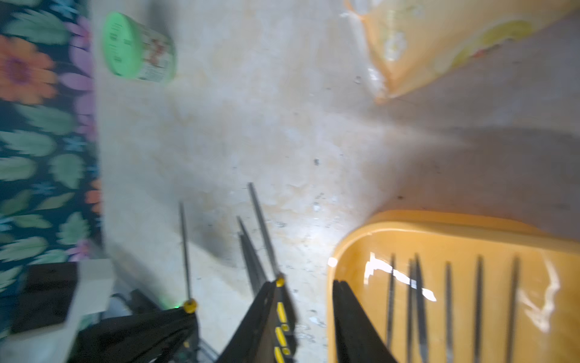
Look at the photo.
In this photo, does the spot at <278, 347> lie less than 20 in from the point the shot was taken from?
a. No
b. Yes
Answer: b. Yes
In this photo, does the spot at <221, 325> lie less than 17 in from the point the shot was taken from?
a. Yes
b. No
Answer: a. Yes
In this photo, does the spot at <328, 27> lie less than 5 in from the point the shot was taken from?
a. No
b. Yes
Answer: a. No
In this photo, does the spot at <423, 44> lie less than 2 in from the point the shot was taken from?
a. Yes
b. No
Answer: b. No
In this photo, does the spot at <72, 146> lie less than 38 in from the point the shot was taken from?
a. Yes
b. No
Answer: a. Yes
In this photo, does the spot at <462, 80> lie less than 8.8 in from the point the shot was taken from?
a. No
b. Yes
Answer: b. Yes
